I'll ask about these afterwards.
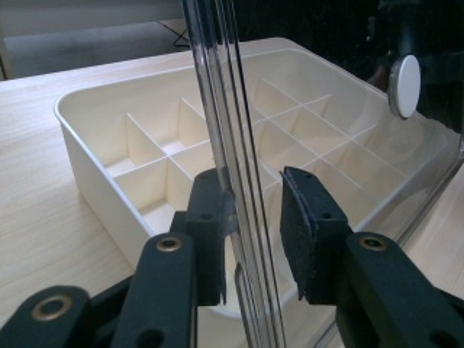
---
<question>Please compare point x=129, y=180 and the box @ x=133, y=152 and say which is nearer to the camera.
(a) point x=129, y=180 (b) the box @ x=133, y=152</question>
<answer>(a) point x=129, y=180</answer>
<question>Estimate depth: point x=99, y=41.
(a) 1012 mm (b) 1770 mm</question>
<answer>(b) 1770 mm</answer>
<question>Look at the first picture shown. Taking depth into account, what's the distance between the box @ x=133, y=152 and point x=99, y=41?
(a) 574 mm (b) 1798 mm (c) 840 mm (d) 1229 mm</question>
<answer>(b) 1798 mm</answer>
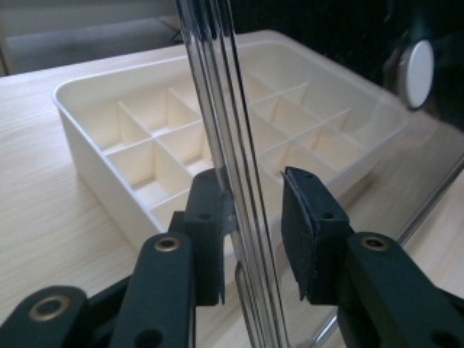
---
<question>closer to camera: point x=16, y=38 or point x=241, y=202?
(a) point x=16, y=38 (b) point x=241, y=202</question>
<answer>(b) point x=241, y=202</answer>
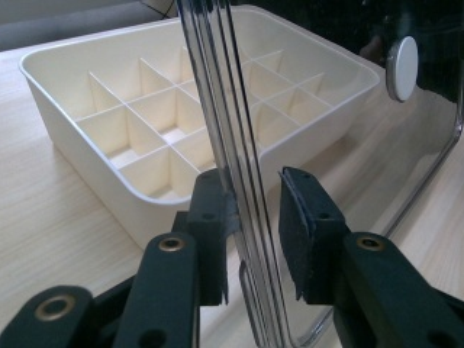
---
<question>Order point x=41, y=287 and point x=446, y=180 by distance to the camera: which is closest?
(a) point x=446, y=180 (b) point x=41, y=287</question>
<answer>(b) point x=41, y=287</answer>
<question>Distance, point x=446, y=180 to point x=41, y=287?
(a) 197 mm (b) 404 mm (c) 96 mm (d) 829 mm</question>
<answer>(b) 404 mm</answer>
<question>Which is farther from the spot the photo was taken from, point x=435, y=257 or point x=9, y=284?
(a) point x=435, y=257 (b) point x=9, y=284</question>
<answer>(a) point x=435, y=257</answer>
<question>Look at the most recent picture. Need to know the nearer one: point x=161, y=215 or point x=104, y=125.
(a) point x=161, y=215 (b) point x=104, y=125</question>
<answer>(a) point x=161, y=215</answer>
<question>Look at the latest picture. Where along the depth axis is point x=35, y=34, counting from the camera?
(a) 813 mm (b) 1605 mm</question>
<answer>(b) 1605 mm</answer>
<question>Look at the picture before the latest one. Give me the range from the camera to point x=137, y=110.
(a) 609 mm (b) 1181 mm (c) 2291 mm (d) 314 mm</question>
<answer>(d) 314 mm</answer>
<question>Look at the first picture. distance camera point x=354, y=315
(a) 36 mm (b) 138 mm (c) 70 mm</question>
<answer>(c) 70 mm</answer>
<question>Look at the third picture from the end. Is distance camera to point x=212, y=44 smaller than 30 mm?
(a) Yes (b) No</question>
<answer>(b) No</answer>
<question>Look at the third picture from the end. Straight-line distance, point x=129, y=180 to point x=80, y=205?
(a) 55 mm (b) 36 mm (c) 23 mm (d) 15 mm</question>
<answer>(a) 55 mm</answer>
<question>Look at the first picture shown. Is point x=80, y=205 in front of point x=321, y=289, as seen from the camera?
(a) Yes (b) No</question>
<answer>(b) No</answer>
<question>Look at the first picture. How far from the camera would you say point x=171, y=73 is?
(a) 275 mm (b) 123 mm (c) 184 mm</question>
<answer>(a) 275 mm</answer>
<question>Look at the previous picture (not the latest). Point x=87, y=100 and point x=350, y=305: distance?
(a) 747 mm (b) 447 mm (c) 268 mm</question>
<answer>(c) 268 mm</answer>
